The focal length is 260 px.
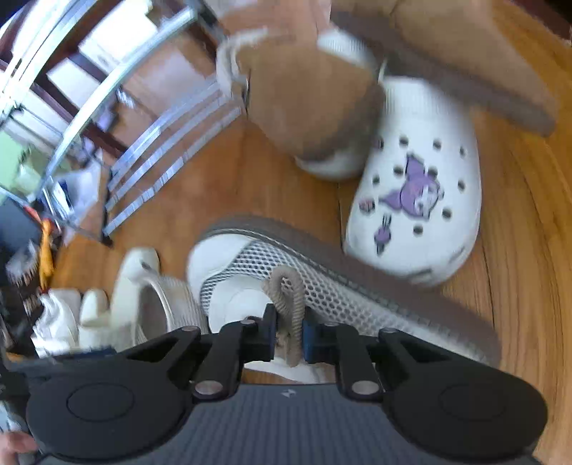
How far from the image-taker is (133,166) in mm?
597

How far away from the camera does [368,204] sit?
0.657 ft

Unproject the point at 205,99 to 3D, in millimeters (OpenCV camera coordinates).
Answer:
(-195, -352, 548)

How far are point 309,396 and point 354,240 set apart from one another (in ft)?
0.531

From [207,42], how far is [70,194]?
741mm

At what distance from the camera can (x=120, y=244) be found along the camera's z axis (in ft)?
1.600

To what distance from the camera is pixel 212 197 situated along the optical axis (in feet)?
1.297

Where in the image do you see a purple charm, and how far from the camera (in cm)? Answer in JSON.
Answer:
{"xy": [418, 186], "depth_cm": 18.1}

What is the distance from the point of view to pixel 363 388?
56mm

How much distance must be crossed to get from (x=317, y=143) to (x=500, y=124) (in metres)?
0.258

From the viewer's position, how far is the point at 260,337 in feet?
0.306

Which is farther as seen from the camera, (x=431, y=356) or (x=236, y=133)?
(x=236, y=133)

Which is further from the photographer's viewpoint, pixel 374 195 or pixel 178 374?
pixel 374 195

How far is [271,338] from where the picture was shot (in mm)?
95

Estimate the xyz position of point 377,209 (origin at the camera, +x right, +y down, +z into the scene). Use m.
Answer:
(0.068, -0.028, 0.193)

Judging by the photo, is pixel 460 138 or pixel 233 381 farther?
pixel 460 138

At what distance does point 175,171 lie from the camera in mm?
478

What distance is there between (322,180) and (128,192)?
1.620 feet
